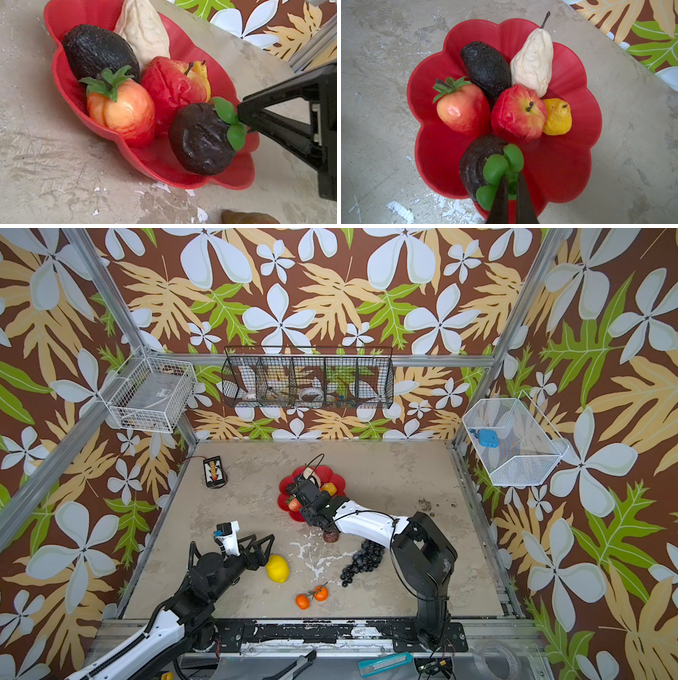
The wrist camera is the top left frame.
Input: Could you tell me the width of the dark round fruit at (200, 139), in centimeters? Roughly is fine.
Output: Around 5cm.
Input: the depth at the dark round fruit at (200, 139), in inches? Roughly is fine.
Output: Around 10in.
